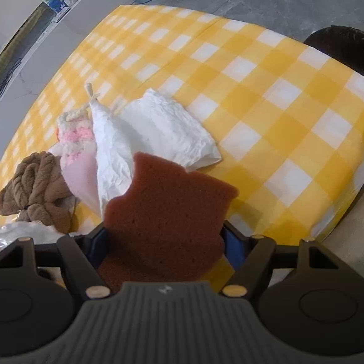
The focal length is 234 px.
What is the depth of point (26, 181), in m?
0.27
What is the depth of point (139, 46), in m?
0.35
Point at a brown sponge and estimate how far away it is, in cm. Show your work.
Pixel: (171, 205)
Edge pixels: (104, 216), (224, 246)
Size in the image = √((224 − 104)² + (246 − 216)²) = 124 px
True size ≈ 6.4 cm
Distance = focal length × true size ÷ size in the image = 234 × 6.4 ÷ 124 = 12.1 cm
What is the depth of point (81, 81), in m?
0.41
